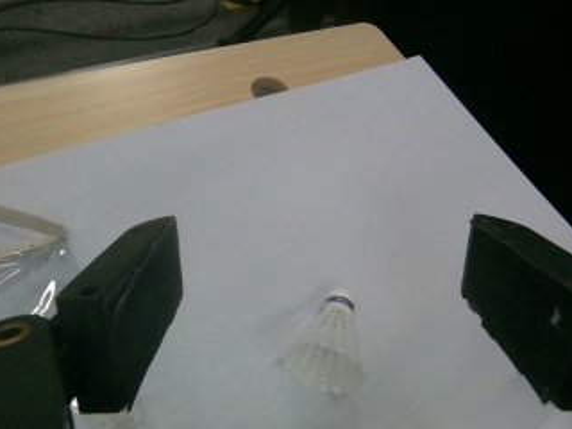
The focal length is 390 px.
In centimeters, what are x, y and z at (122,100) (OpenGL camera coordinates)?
(-17.2, 11.9, -40.5)

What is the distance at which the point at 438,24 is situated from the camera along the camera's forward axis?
110.4 centimetres

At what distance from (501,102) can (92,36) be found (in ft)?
4.100

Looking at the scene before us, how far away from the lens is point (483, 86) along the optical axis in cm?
97.8

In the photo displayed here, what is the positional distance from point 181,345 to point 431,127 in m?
0.400

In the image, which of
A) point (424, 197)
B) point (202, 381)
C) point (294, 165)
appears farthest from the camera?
point (424, 197)

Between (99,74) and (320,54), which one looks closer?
(99,74)

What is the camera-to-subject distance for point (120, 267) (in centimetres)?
7.4

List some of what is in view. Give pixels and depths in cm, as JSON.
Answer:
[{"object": "white shuttlecock", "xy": [328, 349], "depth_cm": 32.6}]

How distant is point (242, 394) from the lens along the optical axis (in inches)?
11.50

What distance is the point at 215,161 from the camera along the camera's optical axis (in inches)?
14.94

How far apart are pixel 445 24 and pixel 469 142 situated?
0.750 meters

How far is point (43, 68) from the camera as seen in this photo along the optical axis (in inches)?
45.66

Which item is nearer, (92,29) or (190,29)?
(92,29)

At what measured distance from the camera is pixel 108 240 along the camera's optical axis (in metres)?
0.315

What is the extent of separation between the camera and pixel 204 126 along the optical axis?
0.396 meters

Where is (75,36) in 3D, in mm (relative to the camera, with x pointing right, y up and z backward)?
(-683, 579, -1250)

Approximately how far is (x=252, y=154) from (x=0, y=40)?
3.974 feet
